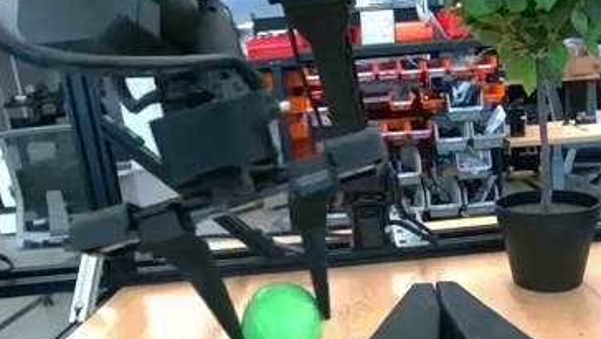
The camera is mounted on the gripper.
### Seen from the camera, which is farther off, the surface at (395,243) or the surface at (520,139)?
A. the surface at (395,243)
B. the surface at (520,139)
B

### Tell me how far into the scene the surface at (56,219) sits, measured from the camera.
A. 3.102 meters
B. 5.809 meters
A

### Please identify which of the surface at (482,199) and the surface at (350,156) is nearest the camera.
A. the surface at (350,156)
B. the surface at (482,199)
A

